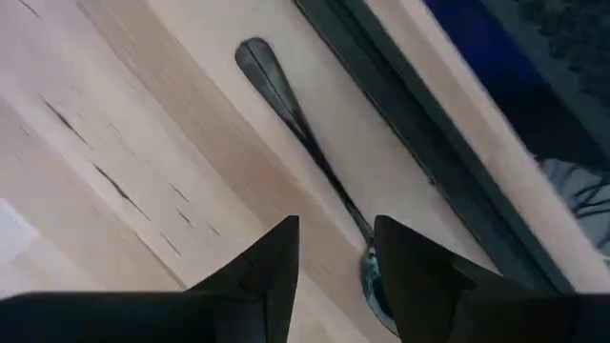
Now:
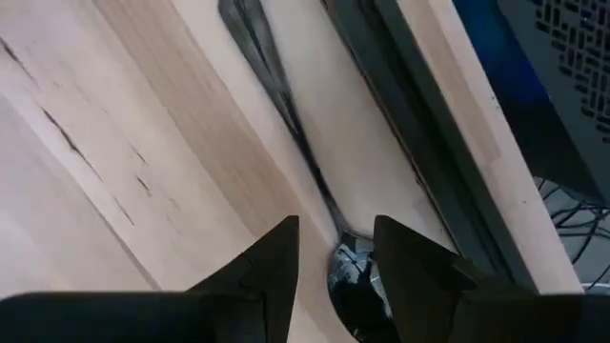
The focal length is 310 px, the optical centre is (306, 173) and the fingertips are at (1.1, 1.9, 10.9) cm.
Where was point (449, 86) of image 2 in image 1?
[442, 91]
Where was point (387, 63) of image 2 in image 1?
[385, 81]
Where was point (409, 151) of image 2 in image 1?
[418, 157]
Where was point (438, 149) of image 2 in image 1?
[445, 152]
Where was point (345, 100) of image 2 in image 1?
[352, 117]
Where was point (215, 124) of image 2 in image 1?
[242, 155]
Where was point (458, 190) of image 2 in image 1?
[470, 186]
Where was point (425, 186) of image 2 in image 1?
[438, 186]
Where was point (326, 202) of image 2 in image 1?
[349, 210]
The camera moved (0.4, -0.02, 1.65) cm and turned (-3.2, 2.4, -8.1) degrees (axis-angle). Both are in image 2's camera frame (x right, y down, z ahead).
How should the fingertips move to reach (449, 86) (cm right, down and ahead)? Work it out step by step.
Same point in image 1: (442, 91)
Lens distortion: small
With the camera's turn undone = (442, 91) rotated by (3.2, -2.4, 8.1) degrees = (440, 93)
Parallax in x = 440 − 449 = -9 px, too small to triangulate
Depth ≈ 13.0 cm
Right of the camera = (x − centre x) × depth / focal length = (449 − 306) × 13.0 / 310 = 6.0 cm
Down from the camera = (y − centre y) × depth / focal length = (86 − 173) × 13.0 / 310 = -3.6 cm
From the fingertips = (right, down, depth) − fingertips = (6.0, -3.6, 13.0) − (1.1, 1.9, 10.9) = (4.9, -5.5, 2.1) cm
Between the fingers? no
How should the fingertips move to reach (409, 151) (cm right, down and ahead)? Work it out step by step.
Same point in image 1: (418, 157)
Lens distortion: small
With the camera's turn undone = (418, 157) rotated by (3.2, -2.4, 8.1) degrees = (406, 155)
Parallax in y = 155 − 151 = 4 px, too small to triangulate
Depth ≈ 12.2 cm
Right of the camera = (x − centre x) × depth / focal length = (409 − 306) × 12.2 / 310 = 4.1 cm
Down from the camera = (y − centre y) × depth / focal length = (151 − 173) × 12.2 / 310 = -0.9 cm
From the fingertips = (right, down, depth) − fingertips = (4.1, -0.9, 12.2) − (1.1, 1.9, 10.9) = (3.0, -2.8, 1.3) cm
Between the fingers? no
